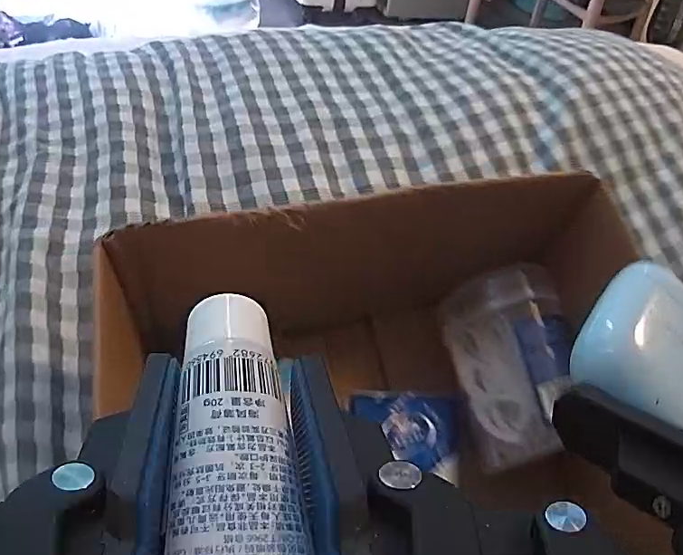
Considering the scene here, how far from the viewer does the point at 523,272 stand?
0.26 metres

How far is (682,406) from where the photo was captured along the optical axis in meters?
0.12

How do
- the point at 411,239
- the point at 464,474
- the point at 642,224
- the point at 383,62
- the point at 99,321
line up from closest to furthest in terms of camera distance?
1. the point at 99,321
2. the point at 411,239
3. the point at 464,474
4. the point at 642,224
5. the point at 383,62

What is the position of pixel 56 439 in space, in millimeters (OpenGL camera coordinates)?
(-129, -79, -228)

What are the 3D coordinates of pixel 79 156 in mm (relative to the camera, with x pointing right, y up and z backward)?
(-174, 80, -336)

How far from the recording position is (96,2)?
1.61m

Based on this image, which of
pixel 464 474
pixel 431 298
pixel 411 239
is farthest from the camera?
pixel 431 298

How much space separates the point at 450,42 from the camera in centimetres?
45.4

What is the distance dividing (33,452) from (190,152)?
8.12 inches

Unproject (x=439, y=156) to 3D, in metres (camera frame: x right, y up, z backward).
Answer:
(0.065, 0.077, -0.354)

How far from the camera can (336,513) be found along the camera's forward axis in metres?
0.08

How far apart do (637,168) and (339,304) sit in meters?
0.23

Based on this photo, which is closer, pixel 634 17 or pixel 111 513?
pixel 111 513

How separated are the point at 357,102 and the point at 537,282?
0.644 feet

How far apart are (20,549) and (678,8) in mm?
2925

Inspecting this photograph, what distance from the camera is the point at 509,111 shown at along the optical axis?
367mm

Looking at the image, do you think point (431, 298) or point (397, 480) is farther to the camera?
point (431, 298)

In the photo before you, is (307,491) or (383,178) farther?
(383,178)

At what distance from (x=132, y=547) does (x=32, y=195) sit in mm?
303

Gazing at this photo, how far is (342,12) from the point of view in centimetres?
181.1

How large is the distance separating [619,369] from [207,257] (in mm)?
148

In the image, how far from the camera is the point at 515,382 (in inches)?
9.31

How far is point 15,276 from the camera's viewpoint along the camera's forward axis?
0.889 ft
